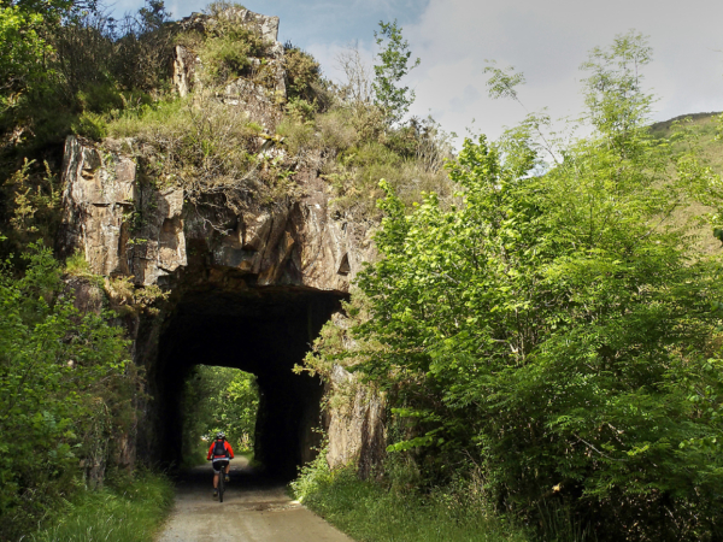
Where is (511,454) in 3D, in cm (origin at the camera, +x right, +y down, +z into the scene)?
(226, 277, 819)

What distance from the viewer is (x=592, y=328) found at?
6.72 m

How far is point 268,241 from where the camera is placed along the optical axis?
1502cm

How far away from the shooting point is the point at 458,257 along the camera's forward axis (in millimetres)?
8026

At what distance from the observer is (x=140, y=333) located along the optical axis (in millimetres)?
13370

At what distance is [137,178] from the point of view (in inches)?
526

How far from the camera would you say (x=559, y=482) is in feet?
27.2

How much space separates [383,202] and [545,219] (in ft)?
10.6

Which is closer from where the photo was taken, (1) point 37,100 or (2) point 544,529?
(2) point 544,529

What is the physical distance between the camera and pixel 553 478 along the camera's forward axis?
27.5 ft

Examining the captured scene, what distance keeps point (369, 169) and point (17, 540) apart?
495 inches

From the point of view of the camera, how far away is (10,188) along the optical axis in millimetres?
13091

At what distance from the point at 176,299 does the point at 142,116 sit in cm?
515

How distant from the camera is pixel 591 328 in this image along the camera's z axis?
6.76m

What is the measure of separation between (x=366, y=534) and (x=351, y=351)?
11.4ft

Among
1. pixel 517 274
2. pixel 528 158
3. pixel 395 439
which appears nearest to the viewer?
pixel 517 274

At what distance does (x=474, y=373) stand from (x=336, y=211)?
8472 mm

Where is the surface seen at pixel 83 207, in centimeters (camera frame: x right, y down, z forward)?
(-636, -145, 1250)

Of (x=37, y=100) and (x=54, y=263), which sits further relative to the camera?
(x=37, y=100)

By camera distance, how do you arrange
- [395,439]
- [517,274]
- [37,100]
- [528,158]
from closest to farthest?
[517,274], [528,158], [395,439], [37,100]

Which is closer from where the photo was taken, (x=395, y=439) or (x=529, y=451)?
(x=529, y=451)

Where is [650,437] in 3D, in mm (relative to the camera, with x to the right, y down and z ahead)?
(3524, 2037, 6637)

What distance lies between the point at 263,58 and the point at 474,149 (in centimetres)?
1272
